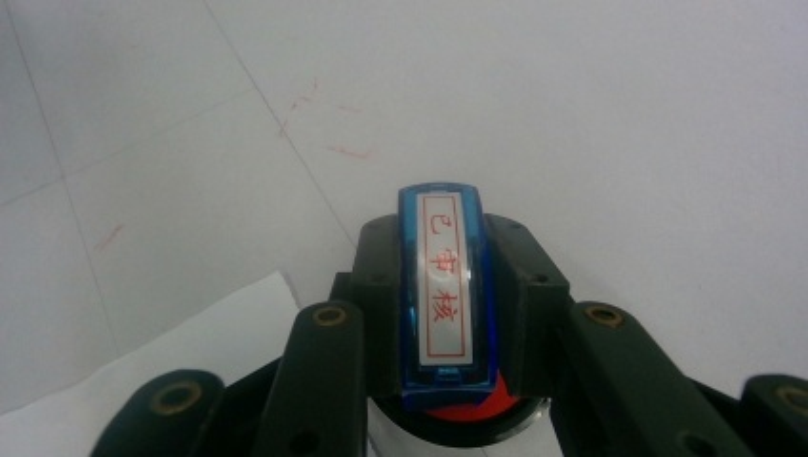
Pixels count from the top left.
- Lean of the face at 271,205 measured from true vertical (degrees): 90°
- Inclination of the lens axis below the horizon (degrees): 65°
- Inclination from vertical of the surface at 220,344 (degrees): 89°
